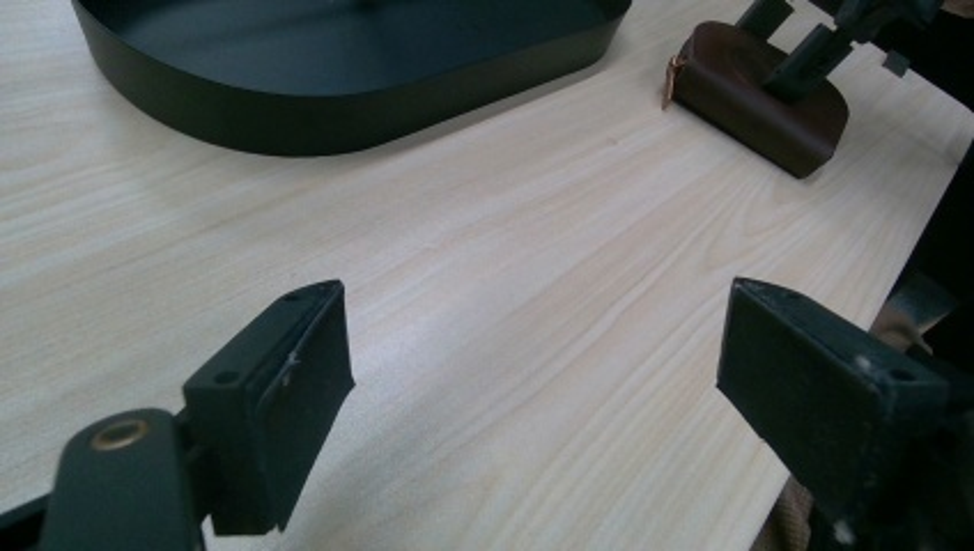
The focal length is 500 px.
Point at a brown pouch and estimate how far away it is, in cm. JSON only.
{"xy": [722, 65], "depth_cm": 28.5}
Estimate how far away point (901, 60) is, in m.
0.465
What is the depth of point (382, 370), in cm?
15.5
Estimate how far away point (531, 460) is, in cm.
15.2
